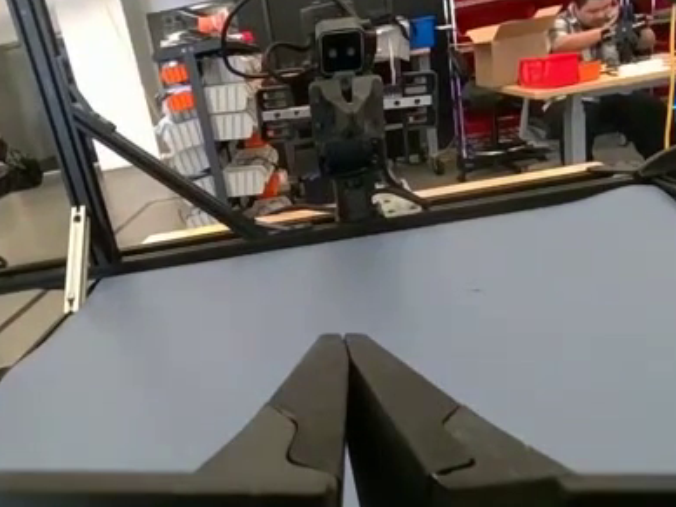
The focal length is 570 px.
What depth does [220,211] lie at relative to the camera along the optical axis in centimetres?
72.6

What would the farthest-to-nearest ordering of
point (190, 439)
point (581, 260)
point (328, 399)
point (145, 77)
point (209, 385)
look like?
1. point (145, 77)
2. point (581, 260)
3. point (209, 385)
4. point (190, 439)
5. point (328, 399)

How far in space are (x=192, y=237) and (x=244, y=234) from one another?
105mm

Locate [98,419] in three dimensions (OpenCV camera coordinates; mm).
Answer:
(-187, 129, 423)

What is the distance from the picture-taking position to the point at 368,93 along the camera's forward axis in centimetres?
56.6

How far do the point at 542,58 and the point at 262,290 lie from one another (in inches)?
85.50

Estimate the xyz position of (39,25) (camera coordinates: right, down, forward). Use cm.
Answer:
(-35.6, -27.2, 64.1)

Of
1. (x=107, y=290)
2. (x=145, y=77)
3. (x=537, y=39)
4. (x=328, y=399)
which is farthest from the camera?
(x=145, y=77)

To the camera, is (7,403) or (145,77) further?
(145,77)

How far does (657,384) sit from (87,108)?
2.180 feet

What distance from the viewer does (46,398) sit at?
465 mm

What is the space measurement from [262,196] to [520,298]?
2645 millimetres

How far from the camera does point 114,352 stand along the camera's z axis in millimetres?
525

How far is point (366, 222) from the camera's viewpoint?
29.06 inches

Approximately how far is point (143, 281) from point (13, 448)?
329 mm

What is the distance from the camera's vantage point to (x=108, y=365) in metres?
0.50

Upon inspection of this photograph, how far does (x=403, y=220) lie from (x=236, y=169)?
2.19 meters

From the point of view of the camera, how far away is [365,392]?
82 mm

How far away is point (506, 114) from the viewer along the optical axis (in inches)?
147.21

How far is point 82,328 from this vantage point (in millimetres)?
591

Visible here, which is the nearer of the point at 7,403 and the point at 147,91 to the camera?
the point at 7,403

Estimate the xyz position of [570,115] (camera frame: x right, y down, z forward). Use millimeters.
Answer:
(1020, -609, 2601)

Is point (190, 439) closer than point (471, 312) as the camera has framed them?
Yes
